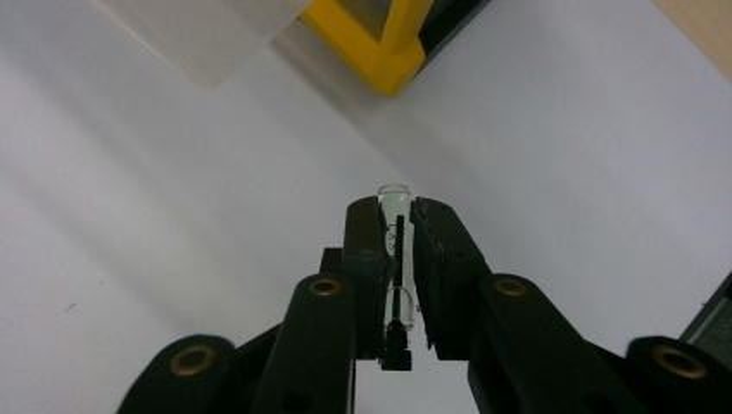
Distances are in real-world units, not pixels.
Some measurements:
Q1. Distance of the point at 406,273 relative to the point at 109,357?
A1. roughly 0.198 m

Q2. what is distance of the point at 434,269 to the camera
A2. roughly 0.075 m

Q3. Is the point at 560,237 more than 0.4 m from where the picture was taken? True or false?
A3. false

Q4. Report the depth value at the point at 90,304.
A4. roughly 0.202 m

Q5. Would you say the point at 691,88 lies more than 0.33 m from where the camera is? True or false?
A5. false

Q6. What is the direct line distance between the point at 90,304 and the point at 23,25?
A6. roughly 0.158 m

Q7. What's the distance between the point at 434,269 and the point at 691,88?
A7. roughly 0.272 m

